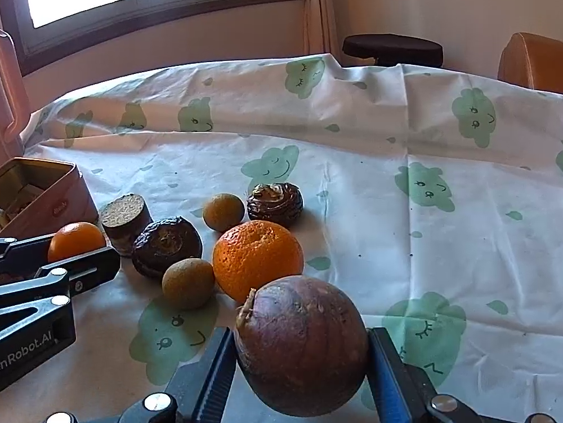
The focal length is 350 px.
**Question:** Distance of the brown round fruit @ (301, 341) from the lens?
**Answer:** It's 9.7 centimetres away.

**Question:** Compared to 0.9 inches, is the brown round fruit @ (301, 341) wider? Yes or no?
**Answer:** yes

